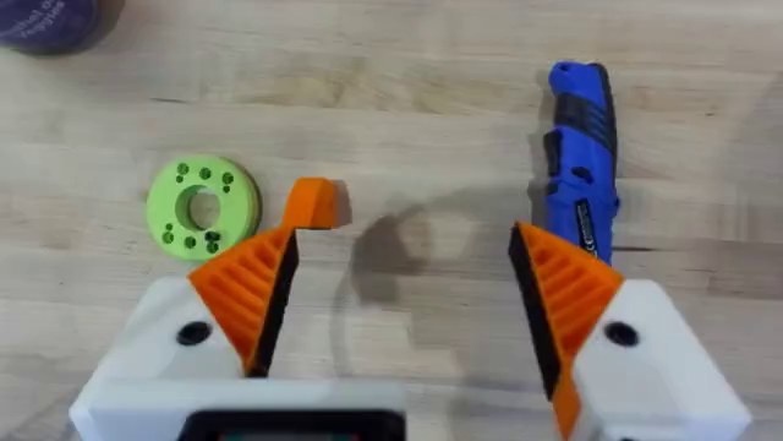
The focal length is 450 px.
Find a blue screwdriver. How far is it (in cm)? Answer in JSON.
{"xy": [581, 140], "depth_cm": 33.7}
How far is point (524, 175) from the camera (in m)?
0.375
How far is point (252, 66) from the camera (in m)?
0.390
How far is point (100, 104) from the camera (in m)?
0.395
